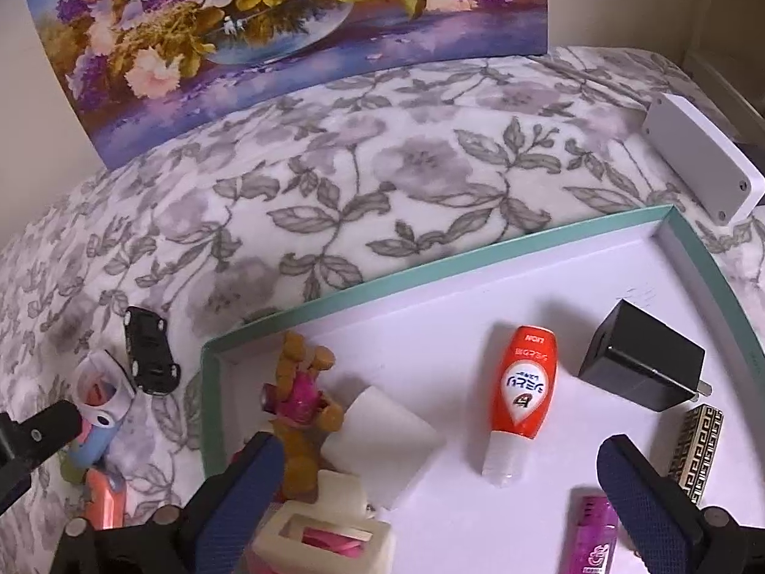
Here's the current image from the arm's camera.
If the robot visits the black charger first and then the brown-and-pink dog toy, which way does it travel between them, left or right?
left
If the box drawn around the orange tube is expanded until it covers the brown-and-pink dog toy too, which vertical edge of the box stays where it was, the right or left one?
right
